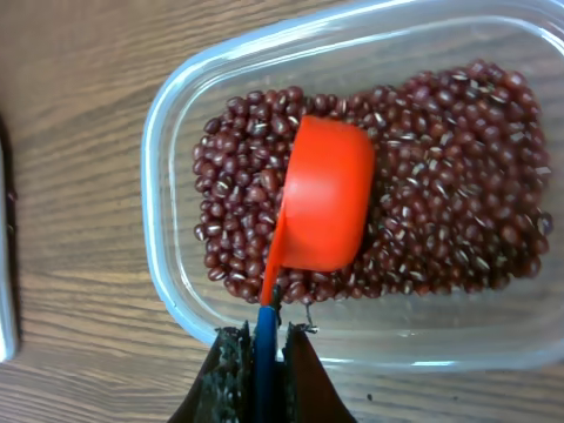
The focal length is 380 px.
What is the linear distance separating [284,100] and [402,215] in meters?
0.069

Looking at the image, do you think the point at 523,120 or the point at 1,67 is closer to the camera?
the point at 523,120

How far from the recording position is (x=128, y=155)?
0.247 metres

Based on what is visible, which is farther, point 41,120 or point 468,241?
point 41,120

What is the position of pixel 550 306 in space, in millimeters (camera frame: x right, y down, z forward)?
(117, 41, 167)

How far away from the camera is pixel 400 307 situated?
18.8cm

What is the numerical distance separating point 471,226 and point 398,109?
0.181 feet

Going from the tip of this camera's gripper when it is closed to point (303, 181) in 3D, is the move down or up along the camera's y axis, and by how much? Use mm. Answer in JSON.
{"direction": "up", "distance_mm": 45}

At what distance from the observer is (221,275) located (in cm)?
16.9

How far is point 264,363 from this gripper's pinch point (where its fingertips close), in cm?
1.9

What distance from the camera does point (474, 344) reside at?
0.581 feet

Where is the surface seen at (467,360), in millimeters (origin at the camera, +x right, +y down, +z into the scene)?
(86, 69, 178)

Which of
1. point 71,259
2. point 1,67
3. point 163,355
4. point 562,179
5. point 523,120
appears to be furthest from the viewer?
point 1,67

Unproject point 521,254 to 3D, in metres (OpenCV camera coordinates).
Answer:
(0.088, 0.016, 0.141)

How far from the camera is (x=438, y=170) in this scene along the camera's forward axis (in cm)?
15.6

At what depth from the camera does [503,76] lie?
0.138m

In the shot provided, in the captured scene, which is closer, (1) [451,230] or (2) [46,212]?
(1) [451,230]

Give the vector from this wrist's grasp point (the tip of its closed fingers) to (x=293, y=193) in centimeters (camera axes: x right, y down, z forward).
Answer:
(0.6, -4.1, 3.6)

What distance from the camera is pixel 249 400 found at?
60mm

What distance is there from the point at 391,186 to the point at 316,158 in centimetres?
4.4

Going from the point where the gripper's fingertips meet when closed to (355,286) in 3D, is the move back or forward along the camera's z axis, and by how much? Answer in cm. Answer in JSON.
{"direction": "forward", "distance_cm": 7.0}

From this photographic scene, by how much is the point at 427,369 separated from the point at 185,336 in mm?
137

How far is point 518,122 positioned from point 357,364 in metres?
0.133

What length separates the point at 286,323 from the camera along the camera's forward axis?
0.207 metres

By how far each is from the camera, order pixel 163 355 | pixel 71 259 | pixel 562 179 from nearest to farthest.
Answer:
pixel 562 179, pixel 163 355, pixel 71 259

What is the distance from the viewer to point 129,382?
245mm

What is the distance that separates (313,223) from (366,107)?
0.061 metres
